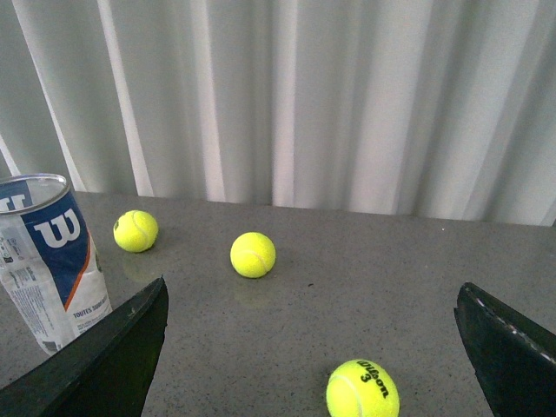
The spot at pixel <282, 383> is how far from the camera in millimetres? Just the number.
374
The spot at pixel <528, 383> or the spot at pixel <394, 222>: which one is farther away from the camera?
spot at pixel <394, 222>
which is deeper the spot at pixel <22, 151> or the spot at pixel <493, 122>
spot at pixel <22, 151>
What depth does the camera see the spot at pixel <209, 352> at in millimetres? Just the number.
408
Give me the range from the camera to the spot at pixel <120, 290>. Give it in millimetres. Just the number.
494
